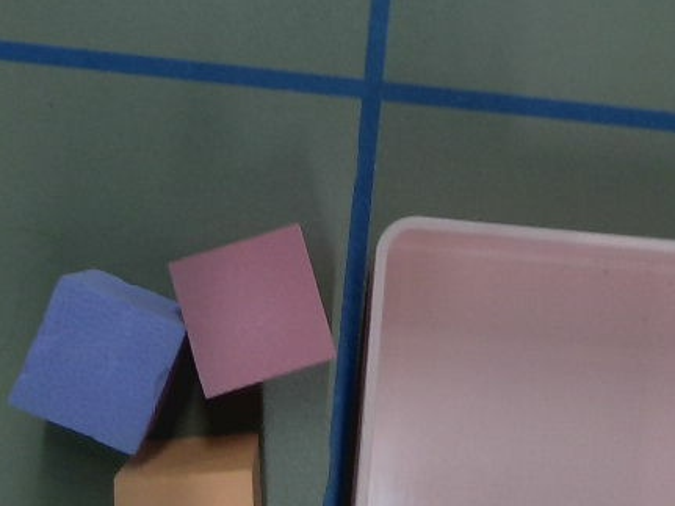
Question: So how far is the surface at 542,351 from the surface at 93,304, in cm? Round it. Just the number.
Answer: 22

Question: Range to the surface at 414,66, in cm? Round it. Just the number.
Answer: 37

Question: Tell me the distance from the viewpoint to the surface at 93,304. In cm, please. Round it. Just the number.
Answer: 31

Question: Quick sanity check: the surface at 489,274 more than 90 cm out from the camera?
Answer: no

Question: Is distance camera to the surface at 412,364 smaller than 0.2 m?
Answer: no

